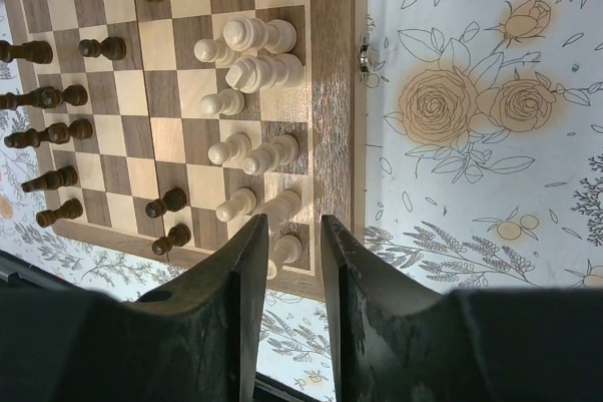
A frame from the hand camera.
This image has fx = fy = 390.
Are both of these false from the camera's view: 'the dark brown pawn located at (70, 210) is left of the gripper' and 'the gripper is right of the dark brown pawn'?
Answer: no
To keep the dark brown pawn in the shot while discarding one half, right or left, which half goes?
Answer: right
